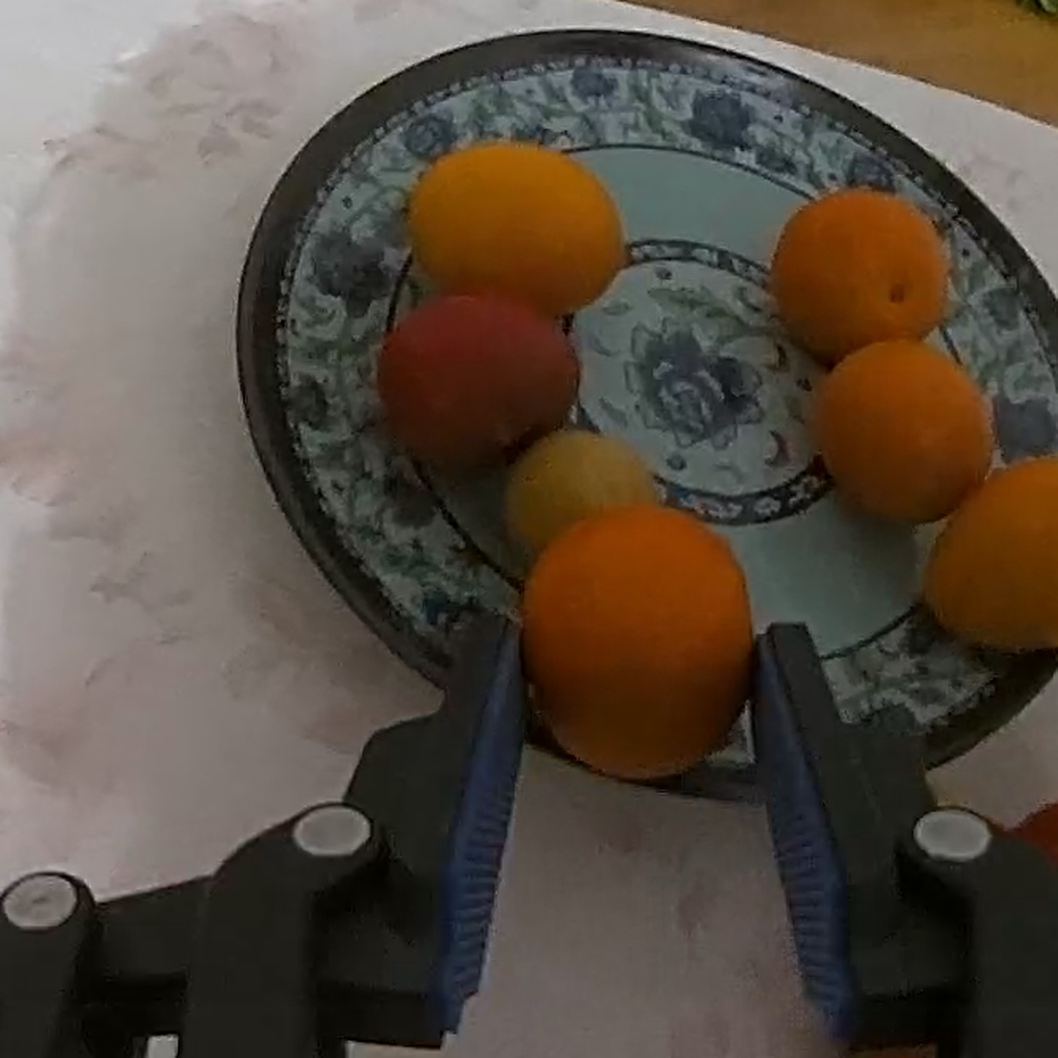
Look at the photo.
Query: Judging by the image, how wide do you think the red fruit at (478, 377) is (mm)? Reply in plain English.
Result: Maybe 32 millimeters.
Query: What's the range from the camera to the blue patterned plate (mm)? Reply in plain English.
Result: Somewhere near 229 millimeters.
Query: Find the real distance, not the image one, between the red fruit at (478, 377) and the blue patterned plate at (709, 146). Use mm. Reply in plain English.
Result: Best guess: 108 millimeters.
